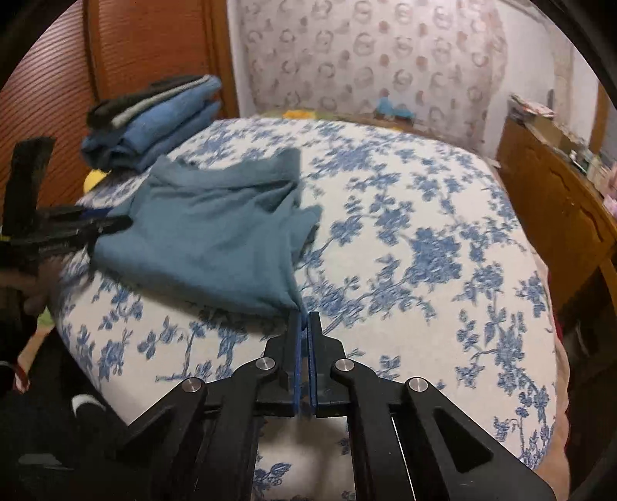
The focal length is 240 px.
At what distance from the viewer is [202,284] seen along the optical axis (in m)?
0.138

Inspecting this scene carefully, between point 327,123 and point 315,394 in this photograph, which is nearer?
point 315,394

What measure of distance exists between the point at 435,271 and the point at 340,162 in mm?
177

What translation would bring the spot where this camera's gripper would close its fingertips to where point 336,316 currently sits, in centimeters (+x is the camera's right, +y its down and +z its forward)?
(2.0, 0.1, 1.3)

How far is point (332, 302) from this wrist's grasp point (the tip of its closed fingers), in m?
0.028

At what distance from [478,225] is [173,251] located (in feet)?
0.918

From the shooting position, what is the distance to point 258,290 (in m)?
0.131

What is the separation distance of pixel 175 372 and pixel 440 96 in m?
2.174

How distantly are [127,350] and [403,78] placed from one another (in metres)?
2.164

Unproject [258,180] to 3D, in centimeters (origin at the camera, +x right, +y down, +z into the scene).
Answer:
(-3.6, -6.2, 18.9)

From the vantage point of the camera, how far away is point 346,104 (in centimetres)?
174.1

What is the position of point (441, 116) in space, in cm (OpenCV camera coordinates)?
(114.3, -114.0, 146.0)

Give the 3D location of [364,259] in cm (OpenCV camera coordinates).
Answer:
(4.6, 0.3, 17.1)

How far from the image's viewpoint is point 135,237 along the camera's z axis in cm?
17.3

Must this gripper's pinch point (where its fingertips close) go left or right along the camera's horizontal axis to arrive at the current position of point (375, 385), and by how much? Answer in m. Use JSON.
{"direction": "right", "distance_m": 0.023}

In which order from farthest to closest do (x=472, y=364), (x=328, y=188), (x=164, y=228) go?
(x=328, y=188)
(x=164, y=228)
(x=472, y=364)

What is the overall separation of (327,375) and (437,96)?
213.3 cm

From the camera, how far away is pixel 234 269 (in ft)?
0.470

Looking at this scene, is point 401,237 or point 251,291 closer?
point 251,291

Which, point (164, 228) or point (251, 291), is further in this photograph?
point (164, 228)

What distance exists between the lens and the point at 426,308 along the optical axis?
0.141 meters

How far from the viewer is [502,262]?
0.160 meters

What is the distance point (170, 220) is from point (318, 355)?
0.583ft

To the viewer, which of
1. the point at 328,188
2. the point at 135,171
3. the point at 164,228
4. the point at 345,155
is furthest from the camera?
the point at 135,171

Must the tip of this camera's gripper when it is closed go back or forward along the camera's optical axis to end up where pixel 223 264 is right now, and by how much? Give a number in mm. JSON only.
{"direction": "forward", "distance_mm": 19}

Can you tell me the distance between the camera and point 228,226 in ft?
0.587

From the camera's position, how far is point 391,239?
0.601 ft
